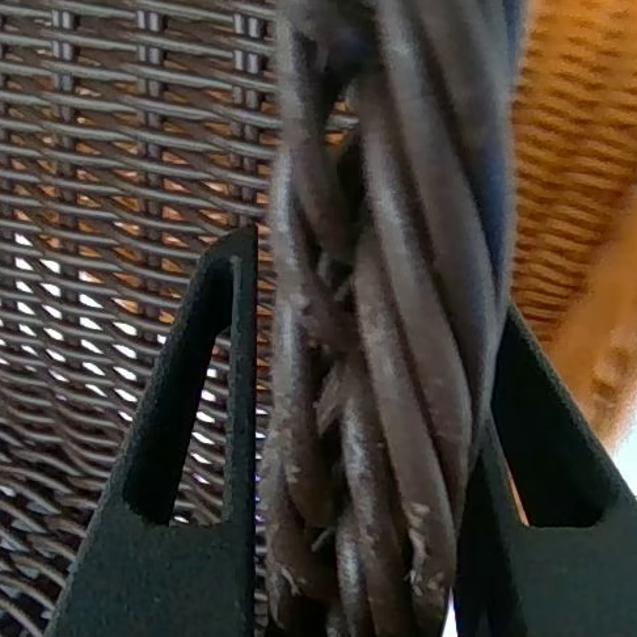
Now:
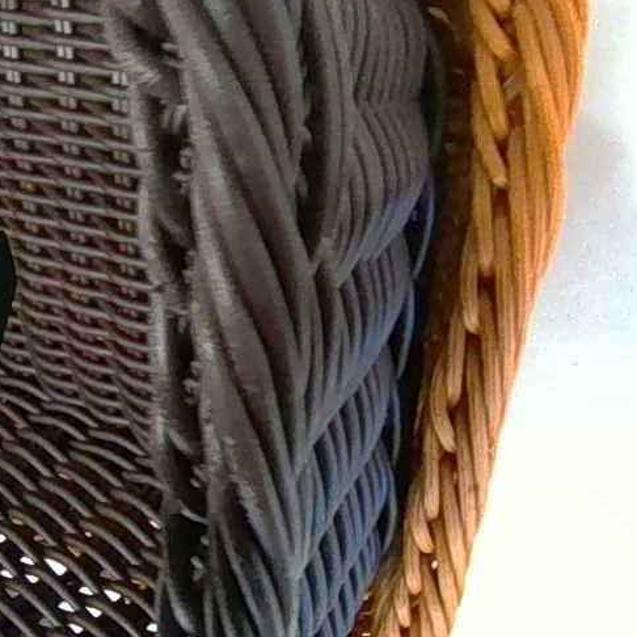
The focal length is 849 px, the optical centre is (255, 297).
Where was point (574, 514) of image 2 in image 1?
out of view
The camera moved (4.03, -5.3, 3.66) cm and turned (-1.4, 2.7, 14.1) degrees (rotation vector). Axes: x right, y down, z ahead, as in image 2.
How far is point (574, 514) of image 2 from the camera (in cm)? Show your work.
In image 1: out of view, so can't triangulate
Depth ≈ 26.5 cm
